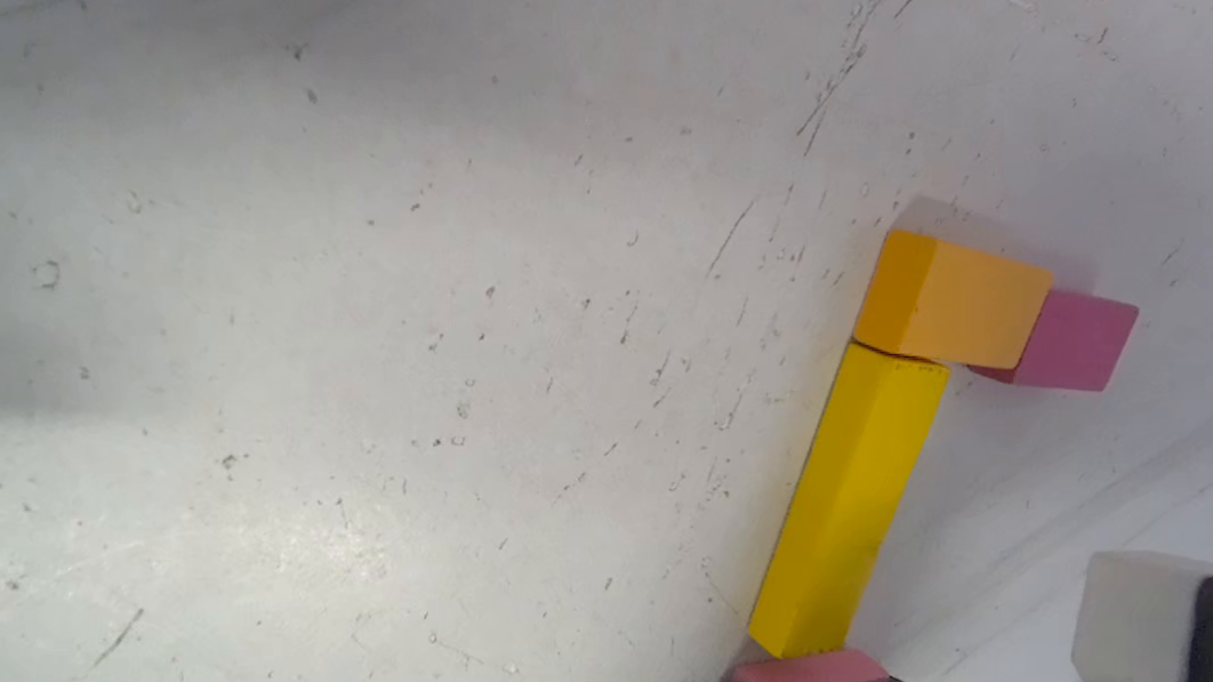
The Euclidean distance from the pink block at (1077, 338) to the yellow block at (888, 391) measures 8.8 centimeters.
Measured along its longest side, the yellow block at (888, 391) is about 8.9 centimeters.
Comparing the yellow block at (888, 391) with the pink block at (1077, 338), the object at greater depth is the pink block.
